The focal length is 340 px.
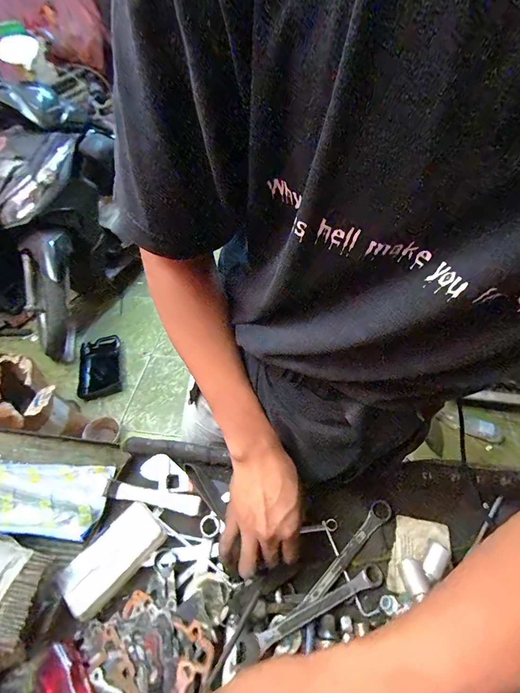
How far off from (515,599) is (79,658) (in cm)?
44.4

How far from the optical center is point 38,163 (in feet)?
4.136

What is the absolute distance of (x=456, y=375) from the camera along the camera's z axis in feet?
0.811

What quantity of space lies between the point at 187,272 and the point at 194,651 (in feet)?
1.297

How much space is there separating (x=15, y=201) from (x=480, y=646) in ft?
5.470

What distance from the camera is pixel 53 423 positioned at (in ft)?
3.643

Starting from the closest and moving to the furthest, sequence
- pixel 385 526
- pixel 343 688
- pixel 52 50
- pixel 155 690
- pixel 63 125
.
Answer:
pixel 343 688 < pixel 155 690 < pixel 385 526 < pixel 63 125 < pixel 52 50

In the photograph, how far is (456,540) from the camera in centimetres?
43.5

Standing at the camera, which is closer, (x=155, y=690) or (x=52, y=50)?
(x=155, y=690)

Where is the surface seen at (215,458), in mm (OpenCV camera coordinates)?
(-67, 167, 501)

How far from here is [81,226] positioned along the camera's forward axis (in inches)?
59.63

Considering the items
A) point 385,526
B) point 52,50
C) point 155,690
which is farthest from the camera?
point 52,50

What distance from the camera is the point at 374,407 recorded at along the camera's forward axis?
314 millimetres

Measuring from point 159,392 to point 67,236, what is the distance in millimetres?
778

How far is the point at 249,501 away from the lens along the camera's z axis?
0.362 meters

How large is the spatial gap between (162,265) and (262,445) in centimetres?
22.1

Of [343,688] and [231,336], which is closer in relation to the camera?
[343,688]

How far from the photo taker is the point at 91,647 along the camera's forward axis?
381mm

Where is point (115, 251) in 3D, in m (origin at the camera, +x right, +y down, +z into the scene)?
(-0.719, -0.470, 1.666)

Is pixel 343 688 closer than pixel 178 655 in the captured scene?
Yes

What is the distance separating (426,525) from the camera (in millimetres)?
439

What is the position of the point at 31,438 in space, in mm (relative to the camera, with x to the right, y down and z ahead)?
(-377, 153, 555)

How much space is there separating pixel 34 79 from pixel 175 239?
5.730 feet
